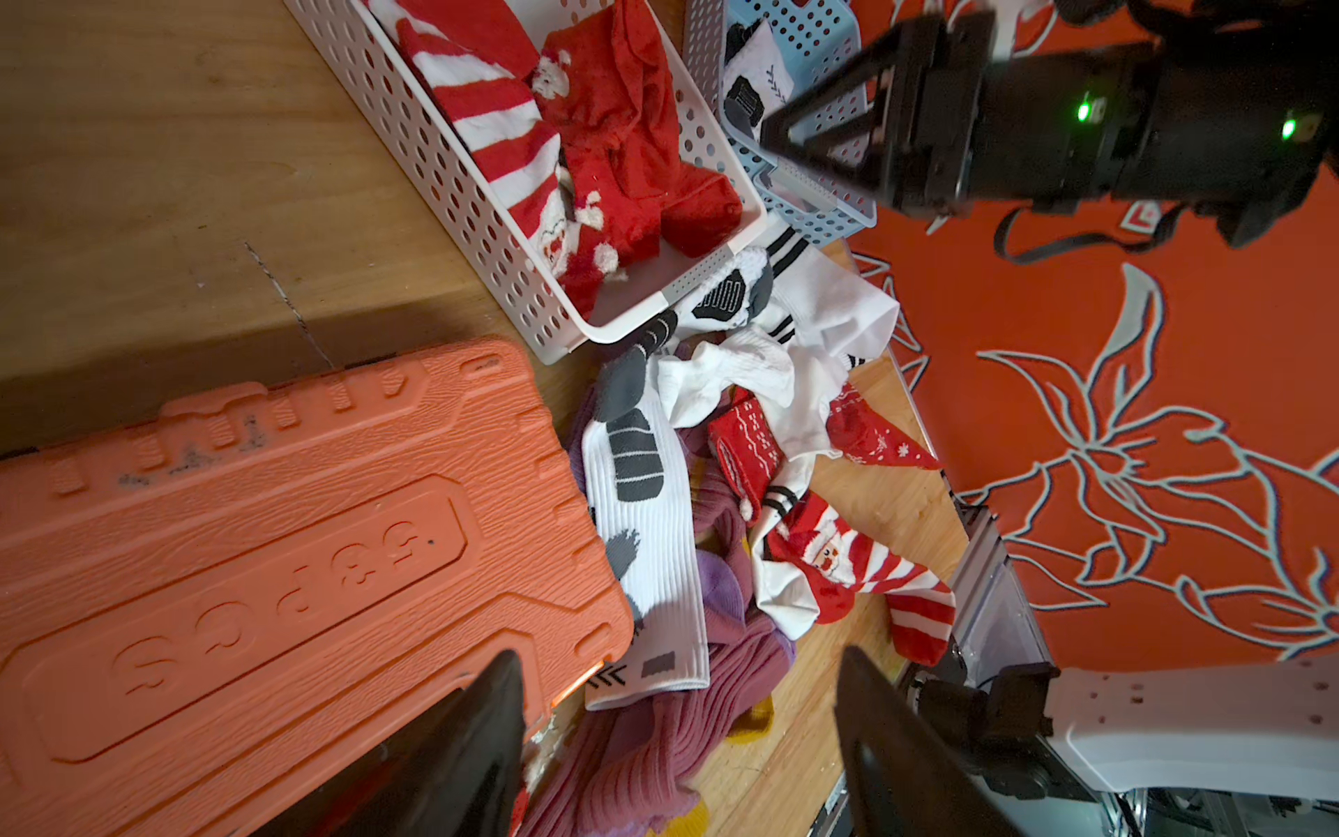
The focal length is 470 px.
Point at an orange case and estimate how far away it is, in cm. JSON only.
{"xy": [276, 562], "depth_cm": 19.0}
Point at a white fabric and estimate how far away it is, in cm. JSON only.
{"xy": [750, 361], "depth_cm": 37.8}
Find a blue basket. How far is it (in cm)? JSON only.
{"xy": [816, 30], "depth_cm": 58.3}
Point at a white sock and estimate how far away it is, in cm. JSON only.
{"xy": [630, 448], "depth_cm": 31.1}
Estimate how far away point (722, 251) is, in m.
0.34
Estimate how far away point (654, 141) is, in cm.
32.0
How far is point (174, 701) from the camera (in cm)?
16.6
